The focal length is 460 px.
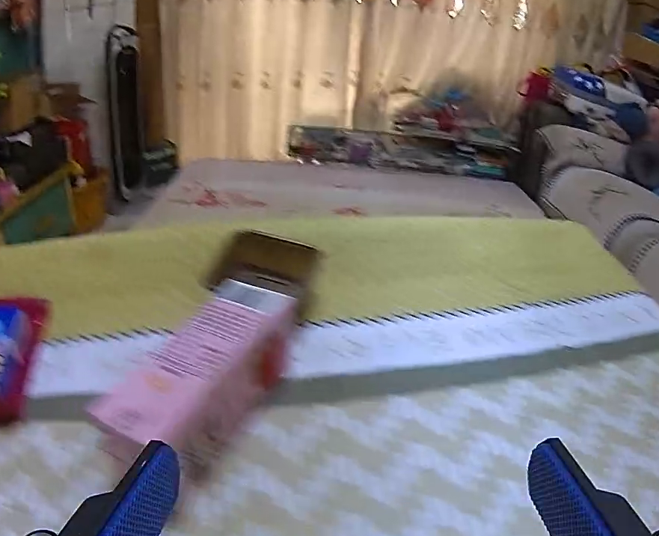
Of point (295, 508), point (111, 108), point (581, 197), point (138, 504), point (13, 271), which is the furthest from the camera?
point (111, 108)

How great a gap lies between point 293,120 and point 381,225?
2.497 metres

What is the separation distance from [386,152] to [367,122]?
39.5 centimetres

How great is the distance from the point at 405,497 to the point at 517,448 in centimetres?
7.2

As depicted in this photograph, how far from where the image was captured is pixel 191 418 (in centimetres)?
16.6

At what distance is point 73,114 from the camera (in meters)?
1.906

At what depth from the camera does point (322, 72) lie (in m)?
2.628

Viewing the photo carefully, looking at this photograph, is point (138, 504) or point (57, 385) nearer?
point (138, 504)

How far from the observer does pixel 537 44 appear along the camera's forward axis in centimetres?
239.8

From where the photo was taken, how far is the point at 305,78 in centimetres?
263.0

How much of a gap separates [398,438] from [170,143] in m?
2.705

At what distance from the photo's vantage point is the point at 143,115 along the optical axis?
2311mm

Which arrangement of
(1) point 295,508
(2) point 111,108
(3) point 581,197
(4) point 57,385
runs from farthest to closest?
(2) point 111,108, (3) point 581,197, (4) point 57,385, (1) point 295,508

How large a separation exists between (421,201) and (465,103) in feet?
3.385

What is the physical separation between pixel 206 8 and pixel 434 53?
1.368 metres

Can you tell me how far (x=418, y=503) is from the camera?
18.8 cm

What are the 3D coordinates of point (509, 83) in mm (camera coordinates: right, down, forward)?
(1093, -1174, 2552)

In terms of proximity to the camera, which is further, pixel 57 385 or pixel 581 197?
pixel 581 197

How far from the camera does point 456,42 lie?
247.3 cm

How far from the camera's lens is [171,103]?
8.502 feet

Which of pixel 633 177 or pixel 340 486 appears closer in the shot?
pixel 340 486

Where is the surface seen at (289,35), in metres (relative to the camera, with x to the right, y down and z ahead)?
(-0.241, -1.382, 2.482)

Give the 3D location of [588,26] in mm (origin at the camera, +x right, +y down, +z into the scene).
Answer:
(1575, -1574, 2271)
